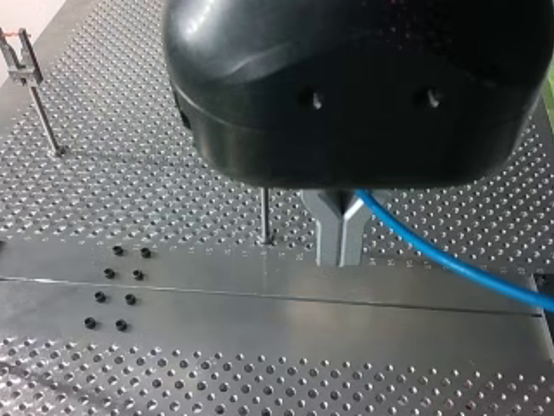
How far does the camera sit from the thin post seen at (264, 215), in cm? Digits only.
=> 57.3
Which has the larger distance to the camera, the spot at (160, 382) or the spot at (238, 283)?
=> spot at (238, 283)
What's the straight distance from the thin post seen at (264, 215) over to the spot at (160, 382), in cm? Digits only.
=> 19.9
At what distance from the camera does the spot at (141, 18) appear, in cm? Digits only.
=> 93.0
Let me know the depth of the spot at (502, 392). I need it in cm. Digits only.
=> 45.4
How far is the spot at (380, 250) from me, looking through this camera, in cm? Digits only.
=> 58.1
Which is further into the scene, the spot at (96, 260) or the spot at (165, 385)?
=> spot at (96, 260)
